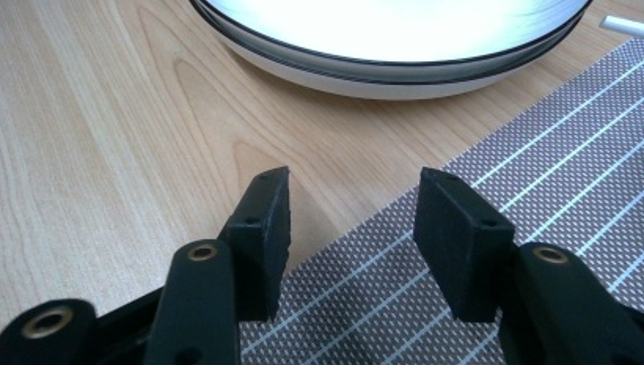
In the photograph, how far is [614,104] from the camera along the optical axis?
14.7cm

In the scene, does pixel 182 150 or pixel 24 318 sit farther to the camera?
pixel 182 150

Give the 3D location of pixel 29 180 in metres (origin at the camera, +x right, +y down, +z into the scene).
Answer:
(-0.111, -0.001, 0.128)

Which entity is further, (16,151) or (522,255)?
(16,151)

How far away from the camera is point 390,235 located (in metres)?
0.117

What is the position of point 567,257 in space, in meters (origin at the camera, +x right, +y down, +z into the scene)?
(0.046, 0.014, 0.064)

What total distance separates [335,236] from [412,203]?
0.100 feet

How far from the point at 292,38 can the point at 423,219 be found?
0.103 meters

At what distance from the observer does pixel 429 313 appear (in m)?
0.104

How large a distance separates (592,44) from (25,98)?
0.876 feet

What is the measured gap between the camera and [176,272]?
0.061 meters

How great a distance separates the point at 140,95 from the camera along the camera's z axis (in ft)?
0.491

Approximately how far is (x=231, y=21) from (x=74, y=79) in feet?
0.305

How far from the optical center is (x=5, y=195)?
4.91 inches

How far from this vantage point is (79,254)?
0.114 meters

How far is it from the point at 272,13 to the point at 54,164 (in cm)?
11.3

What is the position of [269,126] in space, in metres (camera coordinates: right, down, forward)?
(-0.022, -0.023, 0.141)

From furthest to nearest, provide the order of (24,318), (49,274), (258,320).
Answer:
1. (49,274)
2. (258,320)
3. (24,318)

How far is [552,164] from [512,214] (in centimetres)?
3.0

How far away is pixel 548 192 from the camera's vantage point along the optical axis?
0.126 metres

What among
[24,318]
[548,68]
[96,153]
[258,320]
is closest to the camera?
[24,318]

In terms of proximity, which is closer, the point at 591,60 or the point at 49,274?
the point at 49,274

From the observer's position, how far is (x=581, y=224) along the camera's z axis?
0.391 feet
